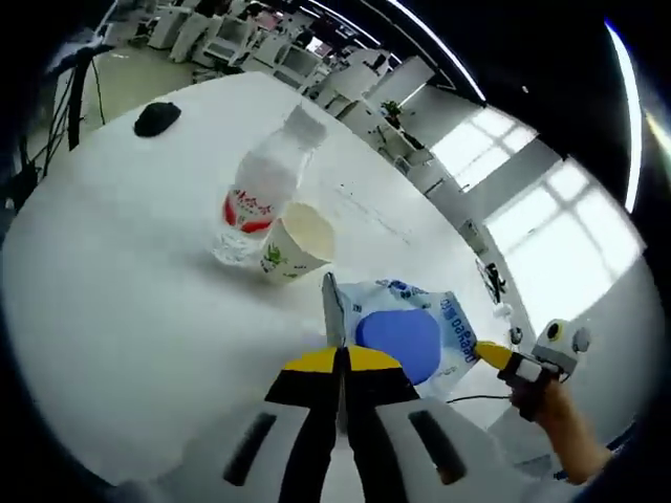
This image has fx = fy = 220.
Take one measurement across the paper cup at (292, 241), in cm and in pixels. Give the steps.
True size ≈ 8.4 cm
Opposite edges: (261, 257), (329, 223)
Size in the image = √((329 - 261)² + (257 - 223)²) = 76 px
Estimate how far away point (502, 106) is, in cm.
290.4
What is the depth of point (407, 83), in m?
4.45
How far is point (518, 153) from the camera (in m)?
2.43
